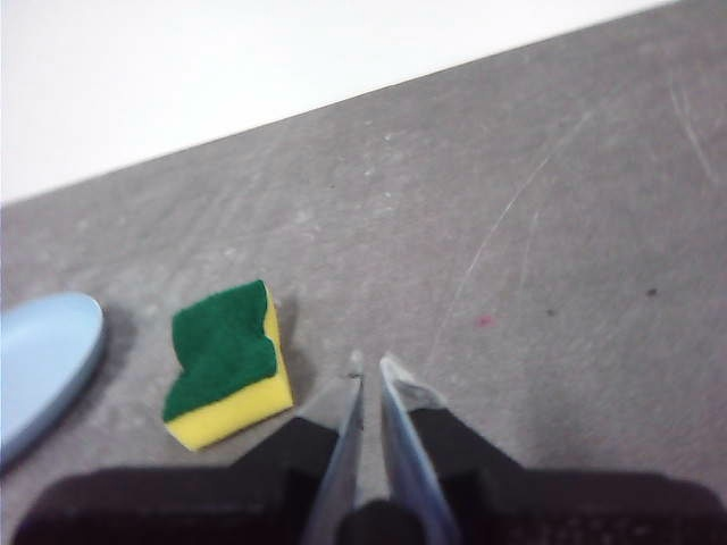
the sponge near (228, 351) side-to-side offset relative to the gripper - 8.4 cm left.
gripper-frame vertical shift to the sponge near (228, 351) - 8.1 cm down.
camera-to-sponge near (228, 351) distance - 30.3 cm.
